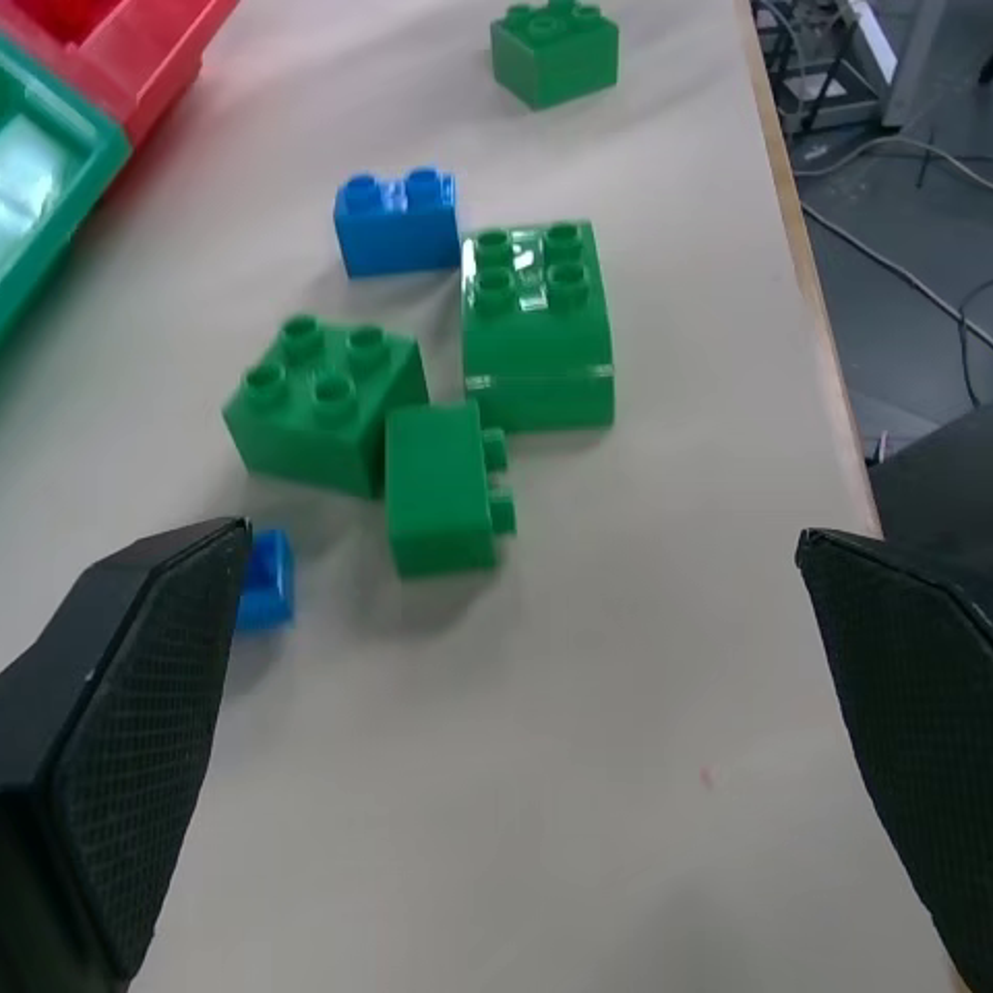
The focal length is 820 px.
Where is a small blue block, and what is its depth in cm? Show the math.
Location: (263, 580)
Opposite edges: (264, 530), (264, 629)
Apparent size = 629 - 530 = 99 px
Real size ≈ 1.9 cm
Distance from the camera = focal length * real size / apparent size = 820 * 1.9 / 99 = 15.7 cm
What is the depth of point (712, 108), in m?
0.260
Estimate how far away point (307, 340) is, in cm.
17.7
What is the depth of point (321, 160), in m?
0.273
